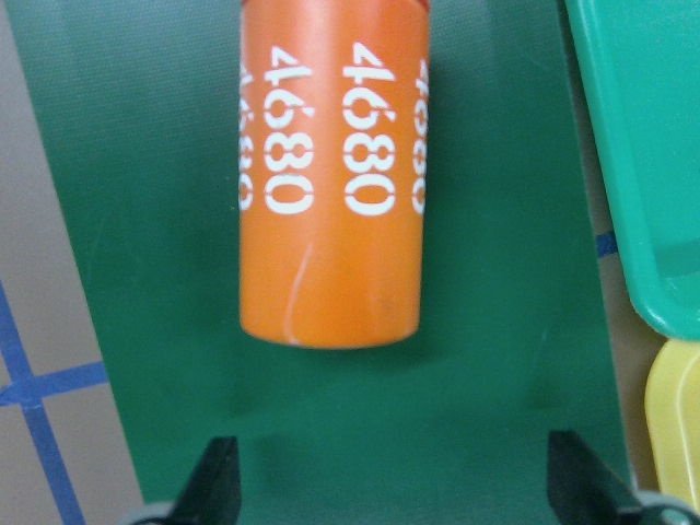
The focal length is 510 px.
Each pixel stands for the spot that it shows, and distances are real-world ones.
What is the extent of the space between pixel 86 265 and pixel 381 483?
109 mm

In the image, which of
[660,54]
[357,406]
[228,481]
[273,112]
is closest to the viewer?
[273,112]

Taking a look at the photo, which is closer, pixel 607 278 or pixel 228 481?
pixel 228 481

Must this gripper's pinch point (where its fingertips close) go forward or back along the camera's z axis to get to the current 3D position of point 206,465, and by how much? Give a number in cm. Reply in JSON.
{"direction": "back", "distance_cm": 3.2}

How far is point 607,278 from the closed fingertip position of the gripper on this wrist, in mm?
124

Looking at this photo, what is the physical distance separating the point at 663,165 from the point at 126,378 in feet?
0.714

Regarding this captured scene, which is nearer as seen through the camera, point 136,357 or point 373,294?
point 373,294

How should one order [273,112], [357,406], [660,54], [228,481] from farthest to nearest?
[660,54] > [357,406] > [228,481] > [273,112]

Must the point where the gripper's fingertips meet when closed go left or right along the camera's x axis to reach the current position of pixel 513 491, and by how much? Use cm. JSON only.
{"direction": "right", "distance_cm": 3.8}

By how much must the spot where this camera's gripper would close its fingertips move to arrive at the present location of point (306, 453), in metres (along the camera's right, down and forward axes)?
(-0.026, 0.001, -0.005)

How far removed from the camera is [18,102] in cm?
20.9

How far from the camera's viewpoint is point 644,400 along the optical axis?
199mm

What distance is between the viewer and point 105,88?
0.463ft

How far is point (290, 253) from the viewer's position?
110mm

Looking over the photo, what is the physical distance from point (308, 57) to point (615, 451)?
0.144 metres

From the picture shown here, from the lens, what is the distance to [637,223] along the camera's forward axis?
187 millimetres

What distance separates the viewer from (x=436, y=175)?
5.74 inches

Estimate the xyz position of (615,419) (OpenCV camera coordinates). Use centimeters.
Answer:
(8.0, 4.8, 15.5)

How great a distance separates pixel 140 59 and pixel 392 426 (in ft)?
0.420

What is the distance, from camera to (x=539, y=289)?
0.491 feet

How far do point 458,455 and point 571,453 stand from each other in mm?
36

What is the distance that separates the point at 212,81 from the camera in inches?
5.58

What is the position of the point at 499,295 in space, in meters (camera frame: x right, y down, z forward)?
(0.043, 0.010, 0.150)

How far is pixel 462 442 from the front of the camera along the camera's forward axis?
0.510ft

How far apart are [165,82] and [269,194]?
5.7 centimetres

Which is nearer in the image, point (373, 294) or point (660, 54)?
point (373, 294)

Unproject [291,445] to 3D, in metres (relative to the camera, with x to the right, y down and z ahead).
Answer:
(-0.018, 0.056, 0.155)
